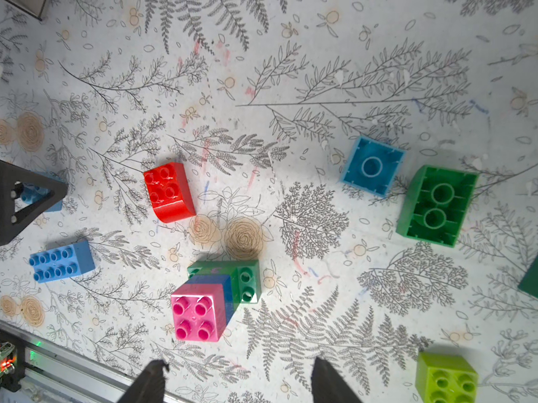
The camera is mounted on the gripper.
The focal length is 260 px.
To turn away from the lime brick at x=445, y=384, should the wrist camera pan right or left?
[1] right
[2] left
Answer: 2
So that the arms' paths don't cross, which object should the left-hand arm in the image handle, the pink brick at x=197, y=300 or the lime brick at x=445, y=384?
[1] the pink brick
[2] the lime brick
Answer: 1
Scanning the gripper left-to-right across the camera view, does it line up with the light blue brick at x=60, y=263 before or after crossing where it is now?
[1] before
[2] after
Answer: 1
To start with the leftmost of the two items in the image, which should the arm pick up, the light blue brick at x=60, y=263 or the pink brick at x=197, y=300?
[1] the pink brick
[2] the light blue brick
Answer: 2
